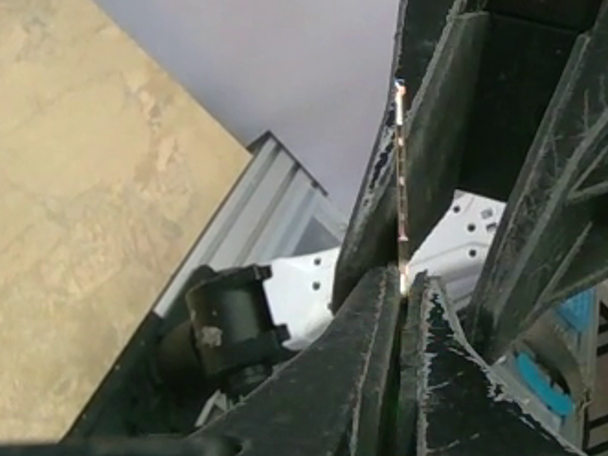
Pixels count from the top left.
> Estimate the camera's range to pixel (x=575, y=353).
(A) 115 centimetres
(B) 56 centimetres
A
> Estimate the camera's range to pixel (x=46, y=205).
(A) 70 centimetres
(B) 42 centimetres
A
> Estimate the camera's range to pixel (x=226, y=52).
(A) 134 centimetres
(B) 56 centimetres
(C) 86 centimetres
C
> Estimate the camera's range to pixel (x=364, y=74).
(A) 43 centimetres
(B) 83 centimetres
B
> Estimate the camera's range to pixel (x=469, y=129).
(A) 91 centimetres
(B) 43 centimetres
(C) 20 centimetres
C
